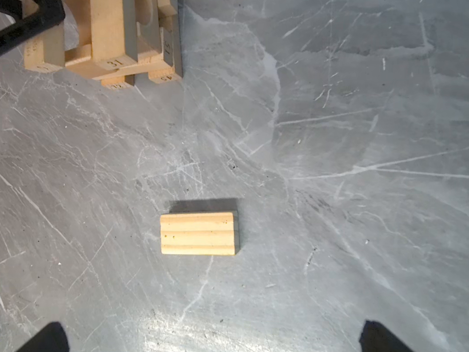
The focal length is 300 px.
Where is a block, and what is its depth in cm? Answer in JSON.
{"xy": [200, 233], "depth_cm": 22.3}
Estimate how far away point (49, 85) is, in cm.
30.0
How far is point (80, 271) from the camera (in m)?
0.276
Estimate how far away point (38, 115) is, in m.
0.303
